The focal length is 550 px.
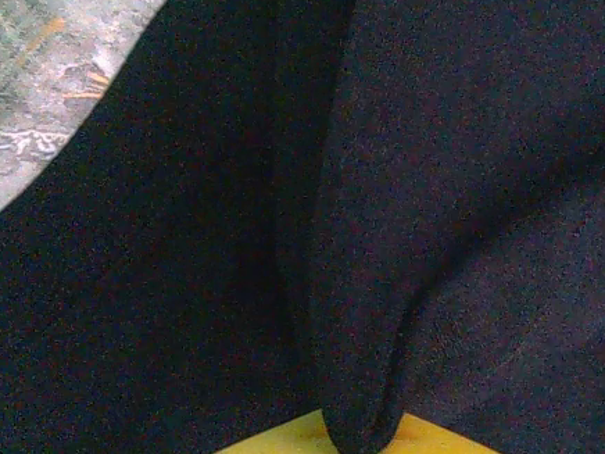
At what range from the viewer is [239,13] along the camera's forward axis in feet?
0.408

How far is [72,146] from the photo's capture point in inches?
4.56

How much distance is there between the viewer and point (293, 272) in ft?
0.436

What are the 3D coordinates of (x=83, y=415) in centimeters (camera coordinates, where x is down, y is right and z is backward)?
(4.2, -4.8, -12.3)

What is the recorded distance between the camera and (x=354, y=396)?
87 millimetres

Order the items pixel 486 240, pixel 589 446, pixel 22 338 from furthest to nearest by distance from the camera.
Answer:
pixel 589 446 → pixel 486 240 → pixel 22 338

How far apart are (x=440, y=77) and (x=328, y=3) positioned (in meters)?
0.034

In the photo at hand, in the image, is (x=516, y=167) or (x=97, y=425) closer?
(x=97, y=425)

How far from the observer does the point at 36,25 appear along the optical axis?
11.2cm

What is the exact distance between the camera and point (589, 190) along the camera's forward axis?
0.149 m

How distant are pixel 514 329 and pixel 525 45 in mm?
77

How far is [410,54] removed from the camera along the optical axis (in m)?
0.138

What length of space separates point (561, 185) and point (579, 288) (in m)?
0.030

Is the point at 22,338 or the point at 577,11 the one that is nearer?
the point at 22,338

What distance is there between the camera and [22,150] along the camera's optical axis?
0.113 meters

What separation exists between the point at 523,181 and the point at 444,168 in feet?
0.082

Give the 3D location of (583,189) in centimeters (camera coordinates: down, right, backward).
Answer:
(-1.1, 8.0, -14.9)

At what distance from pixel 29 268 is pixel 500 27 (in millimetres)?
128

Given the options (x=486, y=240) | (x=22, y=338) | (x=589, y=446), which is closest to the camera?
(x=22, y=338)

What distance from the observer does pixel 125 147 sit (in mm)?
119

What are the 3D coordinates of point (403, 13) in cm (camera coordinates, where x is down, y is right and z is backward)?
(-5.4, 2.6, -13.7)

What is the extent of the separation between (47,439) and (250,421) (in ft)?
0.142

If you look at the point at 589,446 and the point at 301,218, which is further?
the point at 589,446
